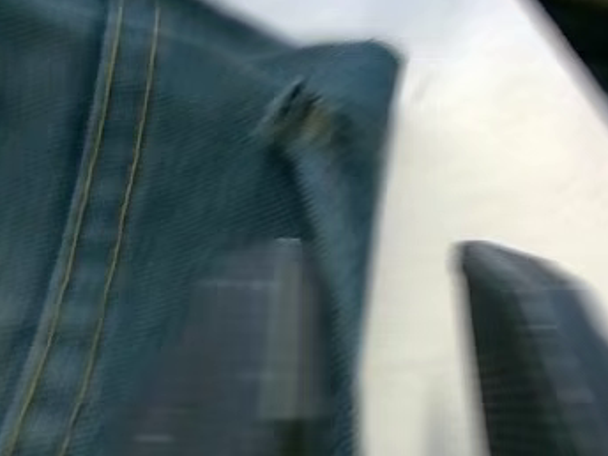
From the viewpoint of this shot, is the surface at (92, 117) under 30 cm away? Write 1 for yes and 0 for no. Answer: 1
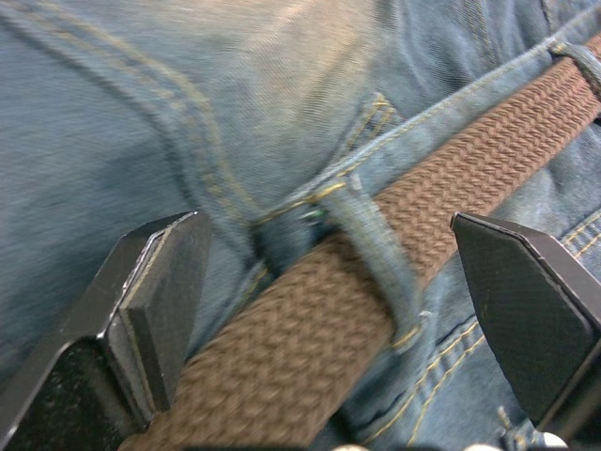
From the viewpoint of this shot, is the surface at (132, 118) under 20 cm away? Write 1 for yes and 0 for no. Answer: 1
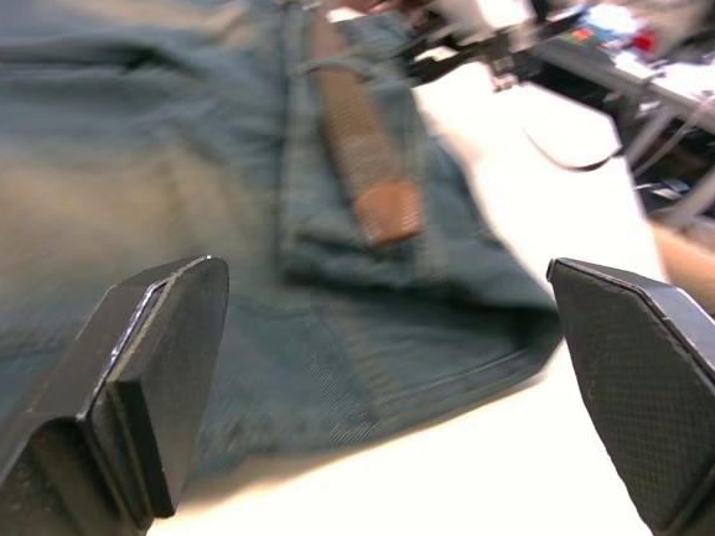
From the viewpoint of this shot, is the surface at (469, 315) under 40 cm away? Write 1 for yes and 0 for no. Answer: 1
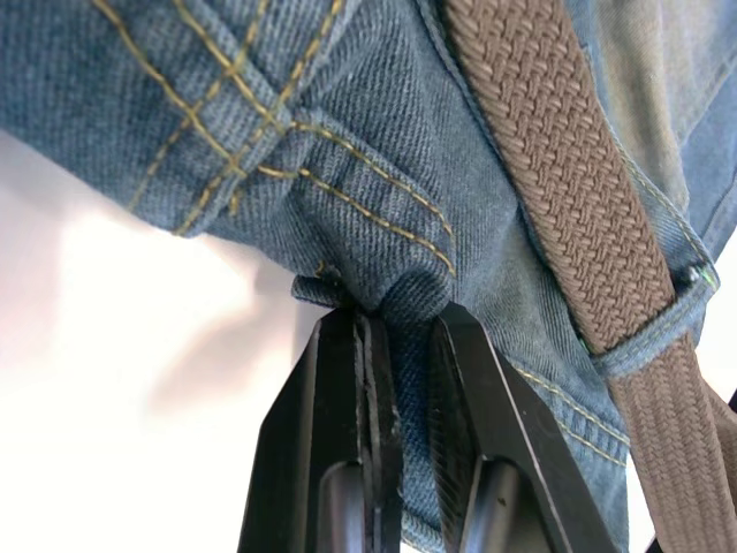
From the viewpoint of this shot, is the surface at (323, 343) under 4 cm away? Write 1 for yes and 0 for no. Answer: 0
